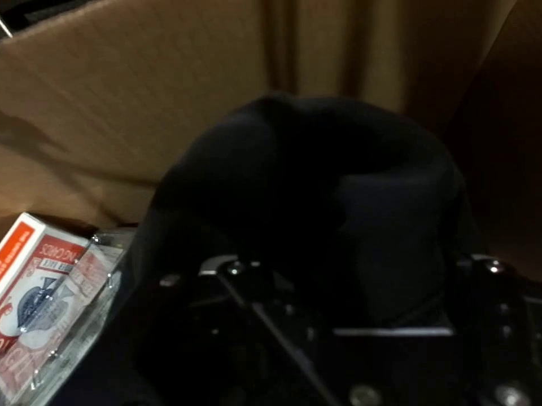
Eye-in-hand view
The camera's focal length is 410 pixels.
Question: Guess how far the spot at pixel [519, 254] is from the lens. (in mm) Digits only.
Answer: 279

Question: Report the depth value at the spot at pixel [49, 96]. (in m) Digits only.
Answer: 0.155

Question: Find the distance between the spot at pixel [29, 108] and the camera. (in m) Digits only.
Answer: 0.158

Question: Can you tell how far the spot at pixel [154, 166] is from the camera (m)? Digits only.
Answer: 0.231

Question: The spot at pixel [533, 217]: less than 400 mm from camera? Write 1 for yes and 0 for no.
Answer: 1

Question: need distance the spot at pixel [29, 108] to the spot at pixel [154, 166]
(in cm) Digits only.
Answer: 7.9

